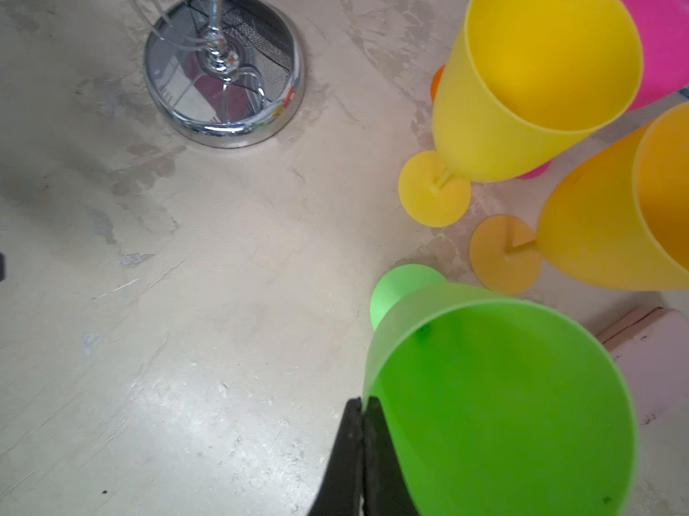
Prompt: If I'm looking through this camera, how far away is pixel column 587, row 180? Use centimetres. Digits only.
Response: 14.5

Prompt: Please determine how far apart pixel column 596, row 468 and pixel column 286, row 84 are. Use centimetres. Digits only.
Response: 32.3

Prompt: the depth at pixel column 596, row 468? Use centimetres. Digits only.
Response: 8.8

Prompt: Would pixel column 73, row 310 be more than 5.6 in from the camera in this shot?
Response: yep

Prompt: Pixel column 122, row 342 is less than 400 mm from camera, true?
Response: yep

